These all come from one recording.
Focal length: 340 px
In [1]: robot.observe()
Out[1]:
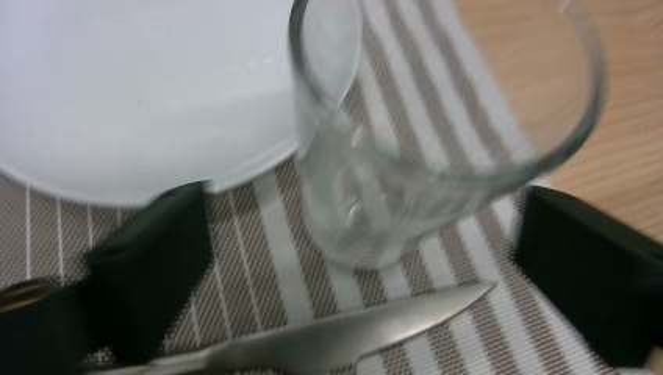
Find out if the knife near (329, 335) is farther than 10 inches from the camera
no

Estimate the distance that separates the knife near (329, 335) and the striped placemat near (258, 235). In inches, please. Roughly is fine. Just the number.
2

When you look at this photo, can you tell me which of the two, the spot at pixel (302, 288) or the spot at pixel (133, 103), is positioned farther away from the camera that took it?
spot at pixel (133, 103)

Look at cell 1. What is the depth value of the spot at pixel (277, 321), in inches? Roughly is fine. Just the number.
6

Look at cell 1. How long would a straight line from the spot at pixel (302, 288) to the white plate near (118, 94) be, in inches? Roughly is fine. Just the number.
5

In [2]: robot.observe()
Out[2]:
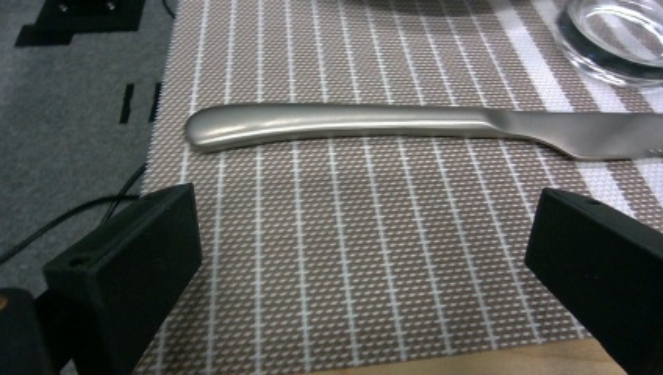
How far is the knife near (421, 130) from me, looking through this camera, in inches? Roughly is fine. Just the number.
5

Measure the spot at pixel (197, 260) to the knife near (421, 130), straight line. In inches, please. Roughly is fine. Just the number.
3

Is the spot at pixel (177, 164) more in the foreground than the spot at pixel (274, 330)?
no

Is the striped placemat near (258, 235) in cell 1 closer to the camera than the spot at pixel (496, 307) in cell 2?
no

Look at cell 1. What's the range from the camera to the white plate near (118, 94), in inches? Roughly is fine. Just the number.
7

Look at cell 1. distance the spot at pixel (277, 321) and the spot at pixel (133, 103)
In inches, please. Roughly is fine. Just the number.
5

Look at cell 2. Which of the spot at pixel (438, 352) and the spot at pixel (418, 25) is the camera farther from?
spot at pixel (418, 25)

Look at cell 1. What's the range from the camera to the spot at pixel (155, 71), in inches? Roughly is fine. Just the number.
7

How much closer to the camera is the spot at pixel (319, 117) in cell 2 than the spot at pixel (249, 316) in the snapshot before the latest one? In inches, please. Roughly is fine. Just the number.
1

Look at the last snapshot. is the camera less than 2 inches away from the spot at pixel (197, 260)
no

